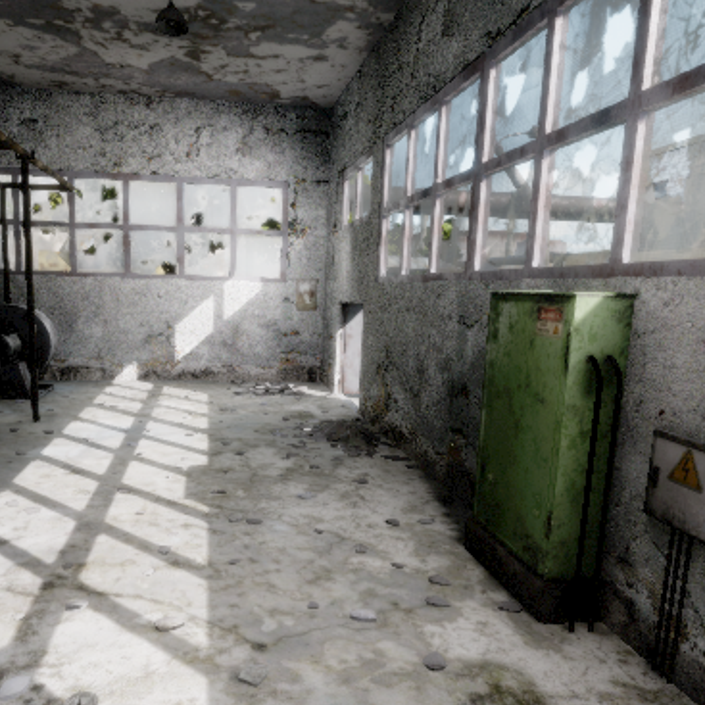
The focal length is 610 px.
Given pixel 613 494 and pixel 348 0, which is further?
pixel 348 0

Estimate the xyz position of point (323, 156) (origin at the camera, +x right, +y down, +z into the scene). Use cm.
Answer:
(-83, -487, 1590)

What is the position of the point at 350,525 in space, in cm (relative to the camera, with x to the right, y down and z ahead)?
(-5, 185, 643)

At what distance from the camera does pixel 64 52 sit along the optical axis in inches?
474

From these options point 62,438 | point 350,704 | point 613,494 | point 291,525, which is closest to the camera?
point 350,704

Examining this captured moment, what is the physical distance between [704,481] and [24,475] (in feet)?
23.8

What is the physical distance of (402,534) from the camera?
6.27 m

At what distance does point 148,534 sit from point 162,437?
4069mm

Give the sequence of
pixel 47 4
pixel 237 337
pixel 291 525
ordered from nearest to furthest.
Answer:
pixel 291 525 < pixel 47 4 < pixel 237 337

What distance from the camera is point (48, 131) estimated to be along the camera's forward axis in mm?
14311

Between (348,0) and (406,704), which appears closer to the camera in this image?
(406,704)

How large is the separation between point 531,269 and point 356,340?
8647 mm

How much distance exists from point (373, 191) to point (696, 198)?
31575 mm

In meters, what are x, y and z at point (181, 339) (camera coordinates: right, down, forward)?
(-4.47, -0.31, 15.50)

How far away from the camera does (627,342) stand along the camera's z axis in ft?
15.3

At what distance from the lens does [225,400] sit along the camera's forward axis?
13179 millimetres

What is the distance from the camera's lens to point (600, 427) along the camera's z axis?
4.68 m

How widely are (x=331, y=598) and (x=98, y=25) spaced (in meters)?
10.7

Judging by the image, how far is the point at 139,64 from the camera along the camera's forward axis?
12.7 metres

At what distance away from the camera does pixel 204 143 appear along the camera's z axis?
49.8ft

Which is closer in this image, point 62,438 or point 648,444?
point 648,444

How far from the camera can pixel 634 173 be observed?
15.8 ft

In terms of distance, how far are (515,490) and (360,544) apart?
161 centimetres
